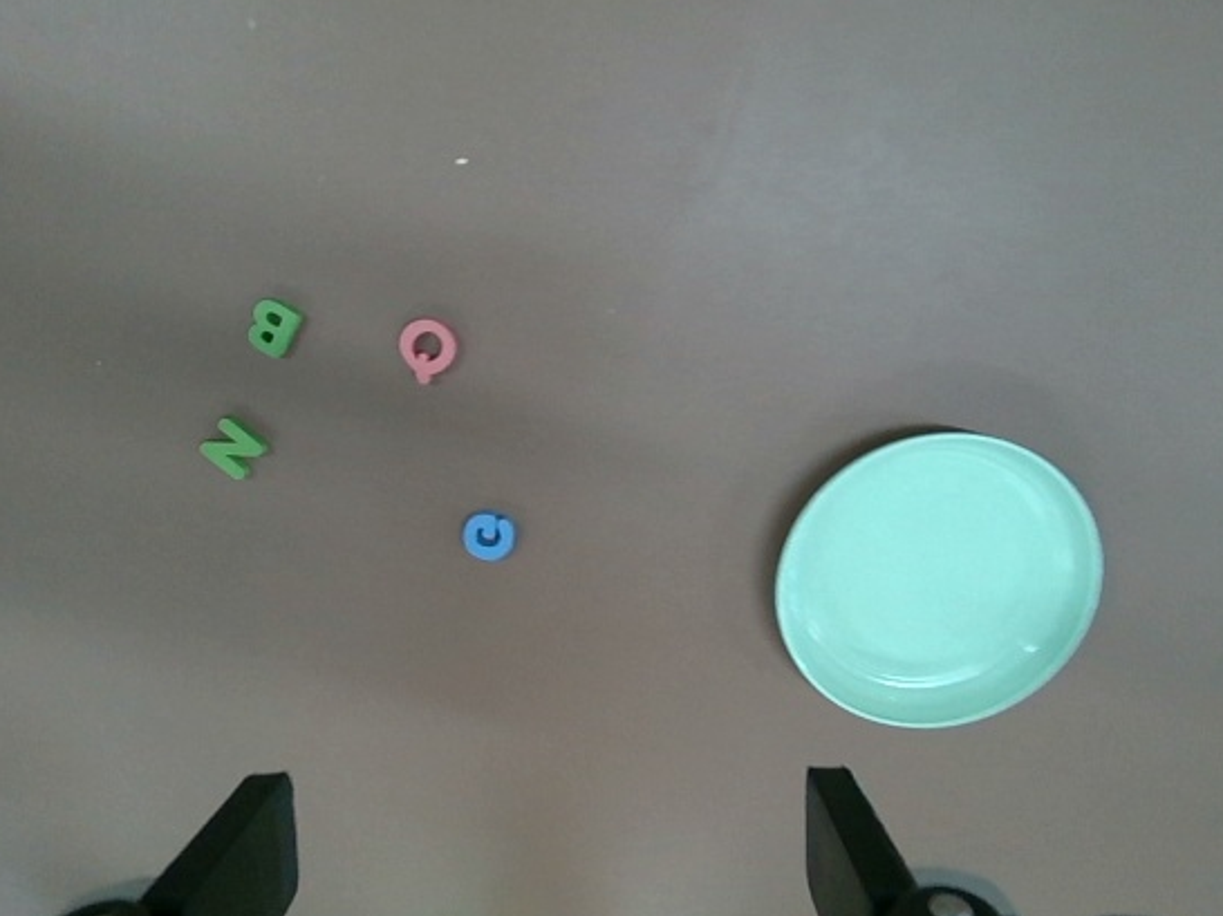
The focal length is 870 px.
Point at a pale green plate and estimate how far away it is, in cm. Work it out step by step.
Pixel: (939, 572)
Endpoints: (778, 580), (1100, 580)
Apparent size = 1100 - 778 = 322 px
Real size: about 19.9 cm
Depth = focal length * real size / apparent size = 870 * 19.9 / 322 = 53.8 cm
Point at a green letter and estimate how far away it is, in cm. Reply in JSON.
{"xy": [227, 453], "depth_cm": 53.7}
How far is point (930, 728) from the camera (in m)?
0.588
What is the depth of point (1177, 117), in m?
0.477
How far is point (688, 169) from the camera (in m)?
0.491
